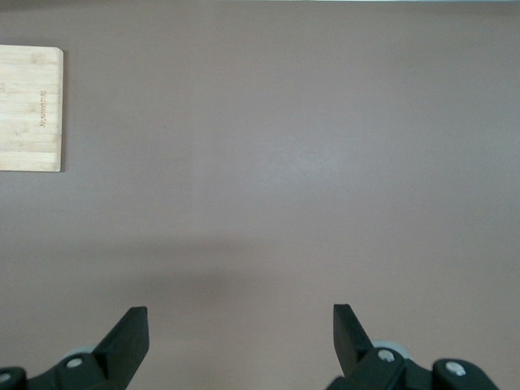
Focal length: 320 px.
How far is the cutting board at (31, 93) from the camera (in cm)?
60.7
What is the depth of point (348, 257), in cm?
63.1
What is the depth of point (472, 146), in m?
0.632
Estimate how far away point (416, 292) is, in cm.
63.4
